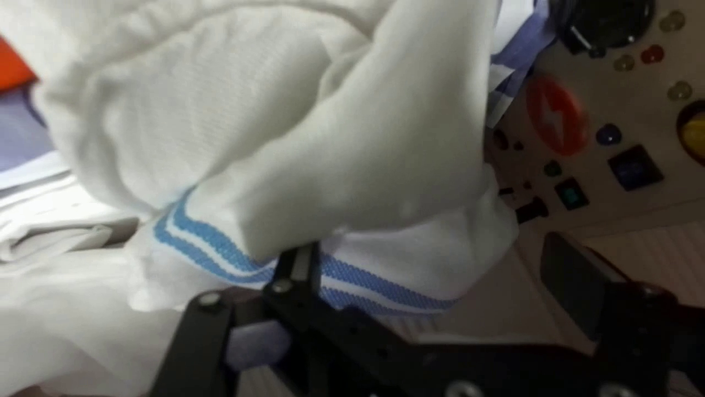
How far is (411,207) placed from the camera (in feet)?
0.465

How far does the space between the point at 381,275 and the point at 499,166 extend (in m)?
0.169

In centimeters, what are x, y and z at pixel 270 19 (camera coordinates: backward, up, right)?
(-12.8, 5.7, -2.6)

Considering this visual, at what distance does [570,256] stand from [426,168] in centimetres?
6.0

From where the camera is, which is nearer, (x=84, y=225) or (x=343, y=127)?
(x=343, y=127)

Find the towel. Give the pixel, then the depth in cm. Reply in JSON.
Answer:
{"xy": [342, 144], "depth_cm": 12.9}

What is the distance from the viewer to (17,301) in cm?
22.0

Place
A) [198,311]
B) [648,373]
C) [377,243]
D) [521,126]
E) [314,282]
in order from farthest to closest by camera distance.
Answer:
[521,126] > [377,243] > [314,282] > [198,311] > [648,373]

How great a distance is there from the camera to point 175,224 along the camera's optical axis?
140mm

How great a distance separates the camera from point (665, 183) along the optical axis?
145 mm

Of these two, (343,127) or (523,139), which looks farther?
(523,139)

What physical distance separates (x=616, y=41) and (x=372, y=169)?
85 millimetres

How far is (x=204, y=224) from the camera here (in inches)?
5.41

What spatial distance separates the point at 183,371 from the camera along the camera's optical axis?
83 millimetres

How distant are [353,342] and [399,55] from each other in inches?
3.39

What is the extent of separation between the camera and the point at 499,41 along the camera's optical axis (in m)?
0.153

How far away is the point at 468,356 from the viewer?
89 mm

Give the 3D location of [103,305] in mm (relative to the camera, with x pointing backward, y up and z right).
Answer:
(-225, -59, -140)
